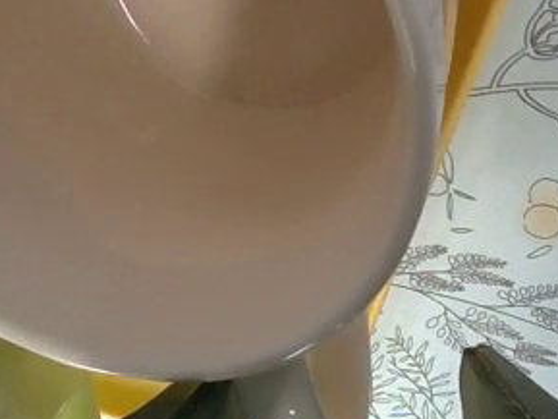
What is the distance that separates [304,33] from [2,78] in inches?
2.52

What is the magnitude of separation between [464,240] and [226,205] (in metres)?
0.084

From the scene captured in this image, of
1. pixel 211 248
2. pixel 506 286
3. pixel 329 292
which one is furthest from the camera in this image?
pixel 506 286

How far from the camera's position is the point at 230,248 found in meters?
0.124

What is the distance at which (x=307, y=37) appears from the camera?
0.555 ft

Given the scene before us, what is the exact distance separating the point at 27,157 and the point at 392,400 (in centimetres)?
14.2

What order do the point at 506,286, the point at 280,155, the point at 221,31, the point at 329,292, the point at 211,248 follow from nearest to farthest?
the point at 329,292 < the point at 211,248 < the point at 280,155 < the point at 221,31 < the point at 506,286

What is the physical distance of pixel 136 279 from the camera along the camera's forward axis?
0.393ft

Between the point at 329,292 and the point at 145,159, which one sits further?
the point at 145,159

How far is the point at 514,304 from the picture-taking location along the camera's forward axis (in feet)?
0.661

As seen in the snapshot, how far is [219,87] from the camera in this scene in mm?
170

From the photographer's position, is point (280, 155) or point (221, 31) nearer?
point (280, 155)

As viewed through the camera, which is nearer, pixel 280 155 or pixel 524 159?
pixel 280 155

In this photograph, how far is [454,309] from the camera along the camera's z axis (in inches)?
8.16

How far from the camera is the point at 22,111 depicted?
0.137m

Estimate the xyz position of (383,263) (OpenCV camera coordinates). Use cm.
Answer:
(1.3, 0.7, 9.0)

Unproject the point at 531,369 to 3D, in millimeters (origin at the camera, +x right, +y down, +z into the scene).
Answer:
(74, 47, 212)

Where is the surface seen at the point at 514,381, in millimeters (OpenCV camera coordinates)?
(37, 27, 115)

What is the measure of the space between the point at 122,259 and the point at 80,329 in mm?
14

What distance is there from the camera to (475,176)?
0.607ft

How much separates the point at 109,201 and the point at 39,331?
0.092 ft

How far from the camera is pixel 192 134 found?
15.6 centimetres
